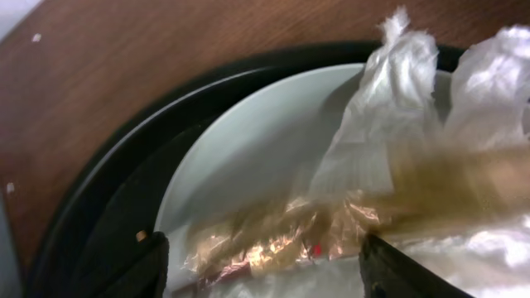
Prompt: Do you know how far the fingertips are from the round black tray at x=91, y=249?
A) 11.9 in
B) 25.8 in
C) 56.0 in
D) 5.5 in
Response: D

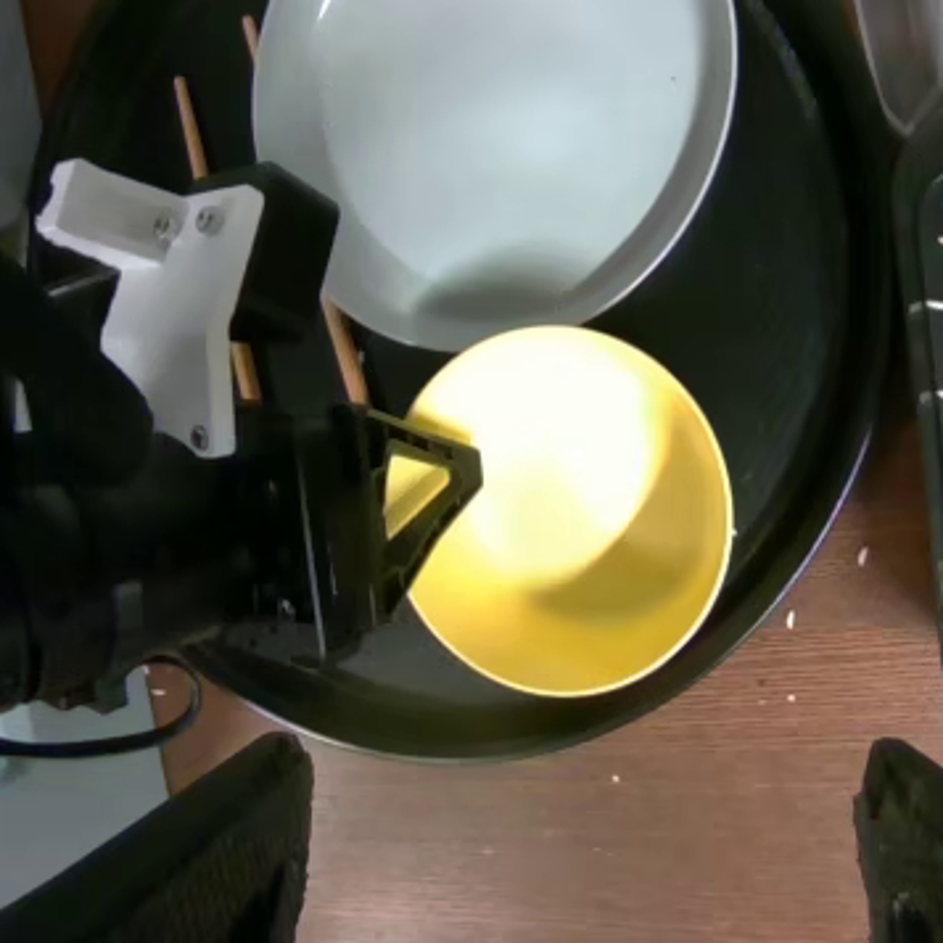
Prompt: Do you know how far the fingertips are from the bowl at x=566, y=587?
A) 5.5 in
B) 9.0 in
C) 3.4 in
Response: B

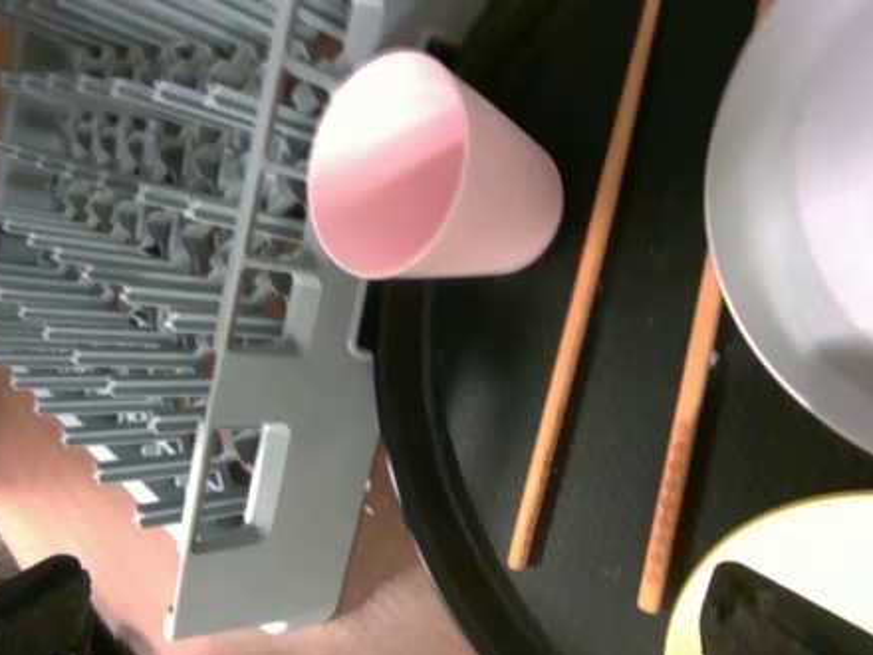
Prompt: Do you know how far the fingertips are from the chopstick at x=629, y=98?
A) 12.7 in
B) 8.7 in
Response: B

